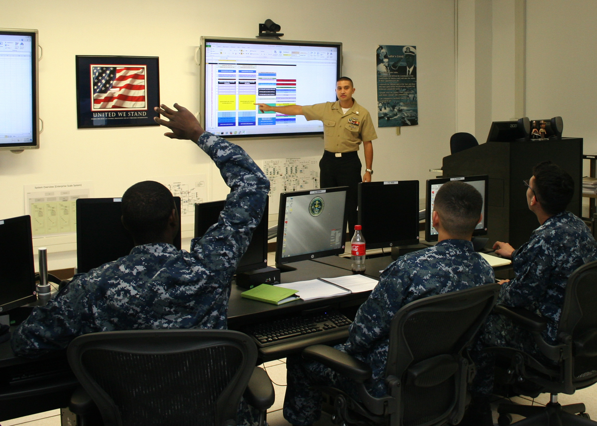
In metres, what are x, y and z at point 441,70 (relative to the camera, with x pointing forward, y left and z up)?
(6.24, -1.61, 1.62)

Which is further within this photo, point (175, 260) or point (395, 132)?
point (395, 132)

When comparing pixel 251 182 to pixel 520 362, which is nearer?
pixel 251 182

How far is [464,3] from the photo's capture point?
615 centimetres

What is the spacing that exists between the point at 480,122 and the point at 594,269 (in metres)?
4.46

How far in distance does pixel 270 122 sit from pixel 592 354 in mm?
3615

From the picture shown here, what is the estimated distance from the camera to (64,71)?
4.30m

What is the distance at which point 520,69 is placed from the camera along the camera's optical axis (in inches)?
237

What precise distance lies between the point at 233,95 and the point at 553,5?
3.46m

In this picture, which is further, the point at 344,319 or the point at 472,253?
the point at 344,319

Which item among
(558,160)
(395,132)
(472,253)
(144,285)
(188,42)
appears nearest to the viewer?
(144,285)

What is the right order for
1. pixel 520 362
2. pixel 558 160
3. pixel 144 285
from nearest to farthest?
pixel 144 285 → pixel 520 362 → pixel 558 160

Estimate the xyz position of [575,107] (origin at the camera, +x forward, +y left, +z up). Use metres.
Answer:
(5.57, -2.79, 1.07)

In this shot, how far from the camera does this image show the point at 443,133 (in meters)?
6.36

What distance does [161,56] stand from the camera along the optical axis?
4668 millimetres

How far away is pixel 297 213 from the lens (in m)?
2.65

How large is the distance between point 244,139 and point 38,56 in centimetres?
181

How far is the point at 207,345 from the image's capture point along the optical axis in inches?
53.9

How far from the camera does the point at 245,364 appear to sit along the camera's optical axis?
1.43 meters

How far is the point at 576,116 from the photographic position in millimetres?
5562

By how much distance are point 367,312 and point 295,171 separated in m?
3.68

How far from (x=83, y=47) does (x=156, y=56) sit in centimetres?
58

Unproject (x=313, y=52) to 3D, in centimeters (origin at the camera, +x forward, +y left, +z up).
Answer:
(526, -14, 153)
